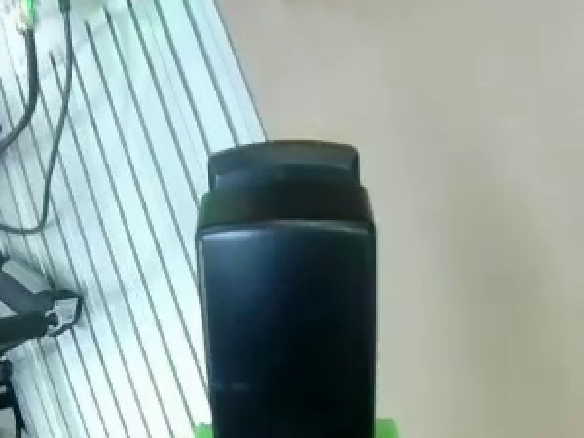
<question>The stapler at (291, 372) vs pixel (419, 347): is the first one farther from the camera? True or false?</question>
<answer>False</answer>
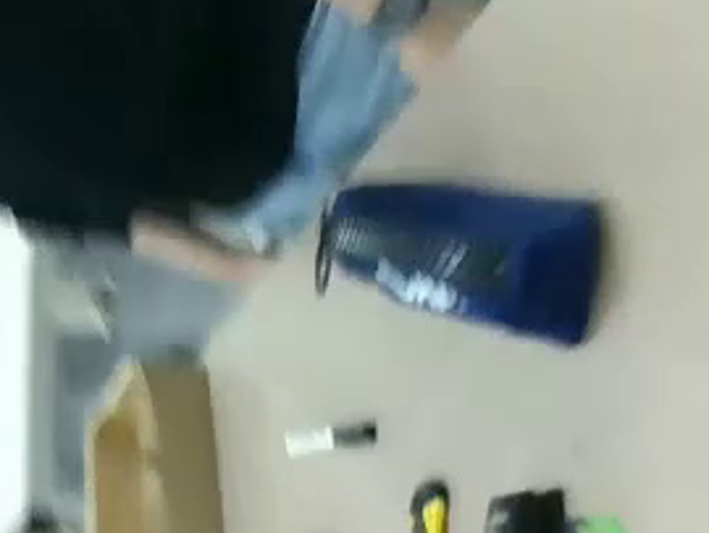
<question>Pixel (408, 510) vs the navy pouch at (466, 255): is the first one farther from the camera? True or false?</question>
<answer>True</answer>
